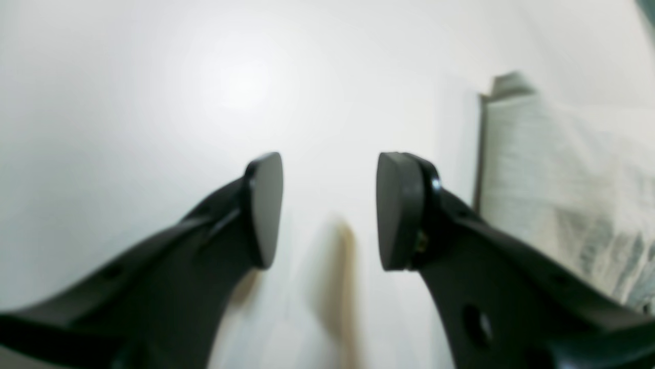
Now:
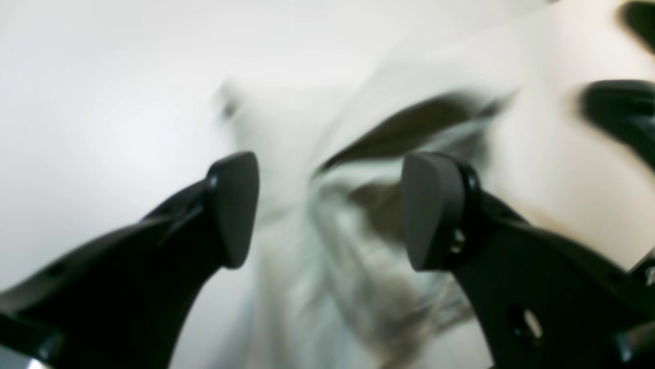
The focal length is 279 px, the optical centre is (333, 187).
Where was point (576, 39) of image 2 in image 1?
out of view
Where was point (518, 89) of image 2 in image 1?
out of view
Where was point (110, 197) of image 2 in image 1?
[334, 116]
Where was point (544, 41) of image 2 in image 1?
out of view
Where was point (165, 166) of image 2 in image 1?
[386, 108]
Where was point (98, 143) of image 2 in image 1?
[338, 58]
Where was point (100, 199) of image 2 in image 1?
[326, 115]
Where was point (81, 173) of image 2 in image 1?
[317, 81]
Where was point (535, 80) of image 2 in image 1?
out of view
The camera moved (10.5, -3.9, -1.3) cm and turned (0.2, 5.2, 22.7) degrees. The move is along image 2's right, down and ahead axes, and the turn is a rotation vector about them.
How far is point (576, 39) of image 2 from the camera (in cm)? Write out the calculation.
Same point in image 1: out of view, so can't triangulate
Estimated depth: about 49.1 cm
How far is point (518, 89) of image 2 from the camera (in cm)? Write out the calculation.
Same point in image 1: out of view, so can't triangulate
Estimated depth: about 37.2 cm
